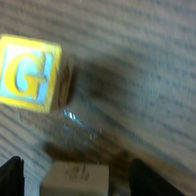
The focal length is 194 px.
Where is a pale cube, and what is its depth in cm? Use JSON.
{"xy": [74, 182], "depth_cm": 8.5}
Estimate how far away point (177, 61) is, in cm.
10.5
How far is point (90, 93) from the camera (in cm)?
11.1
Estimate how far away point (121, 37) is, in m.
0.11
